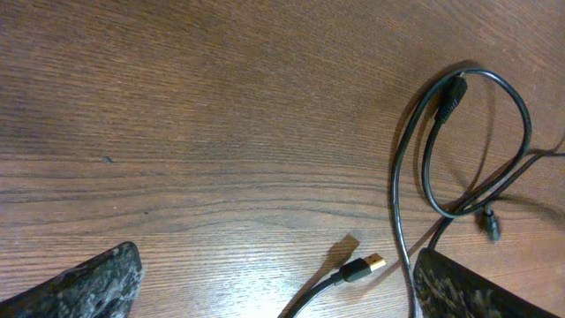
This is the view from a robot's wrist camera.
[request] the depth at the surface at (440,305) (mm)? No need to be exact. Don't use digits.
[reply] eighty-two millimetres
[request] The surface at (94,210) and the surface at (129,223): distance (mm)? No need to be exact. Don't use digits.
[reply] sixteen millimetres
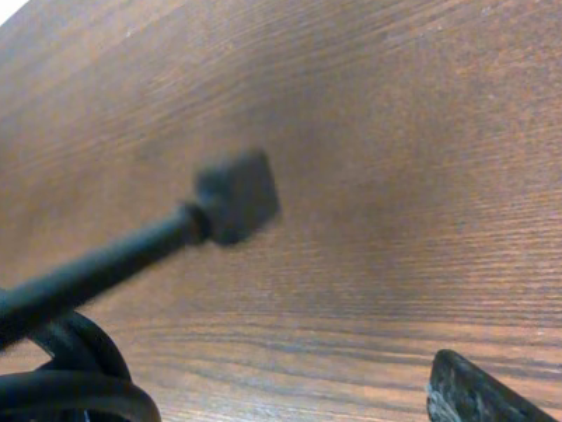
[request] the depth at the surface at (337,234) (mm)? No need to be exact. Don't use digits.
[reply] two hundred twenty-eight millimetres
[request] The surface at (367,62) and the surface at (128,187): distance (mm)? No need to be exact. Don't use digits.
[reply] two hundred two millimetres
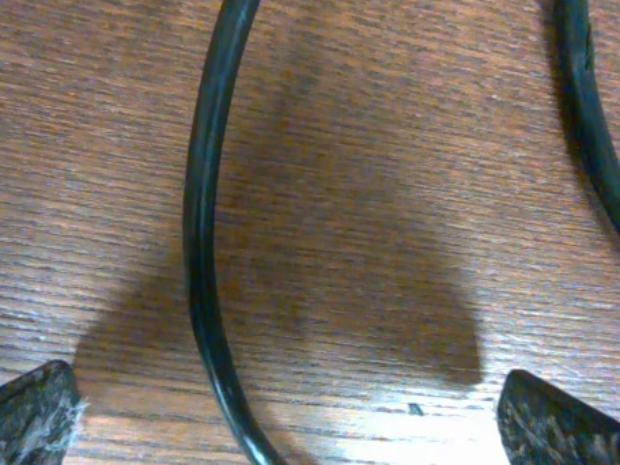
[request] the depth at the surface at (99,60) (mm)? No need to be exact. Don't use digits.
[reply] ninety-one millimetres
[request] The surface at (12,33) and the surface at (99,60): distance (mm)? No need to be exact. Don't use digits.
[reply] eighteen millimetres
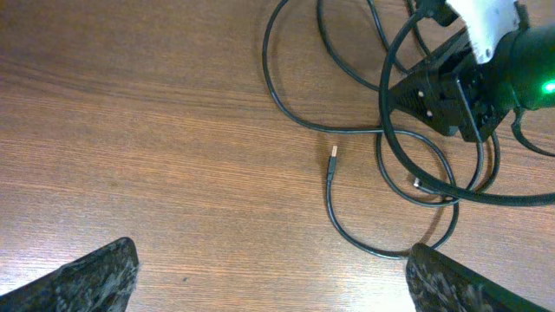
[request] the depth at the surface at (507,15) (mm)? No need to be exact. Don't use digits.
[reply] two hundred thirteen millimetres
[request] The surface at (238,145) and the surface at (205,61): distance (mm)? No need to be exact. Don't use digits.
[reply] one hundred seven millimetres
